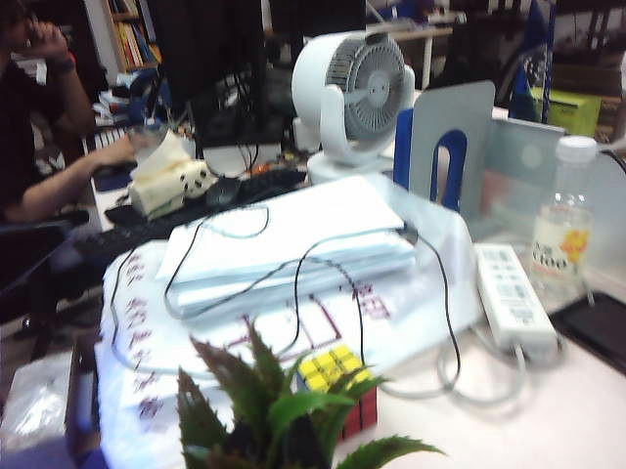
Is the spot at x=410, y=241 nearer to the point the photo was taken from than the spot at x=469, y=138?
yep

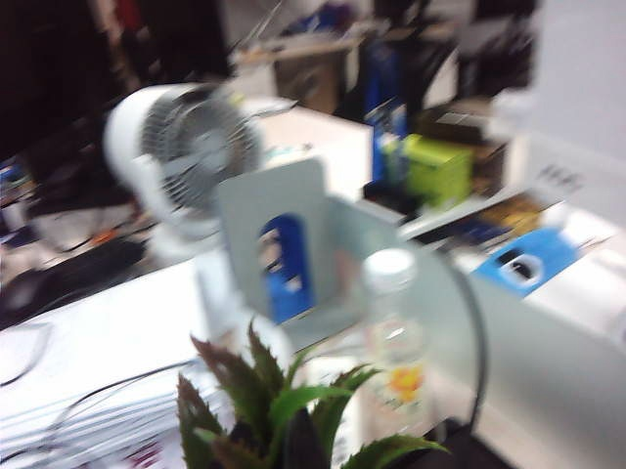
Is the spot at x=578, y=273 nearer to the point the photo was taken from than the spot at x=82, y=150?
yep

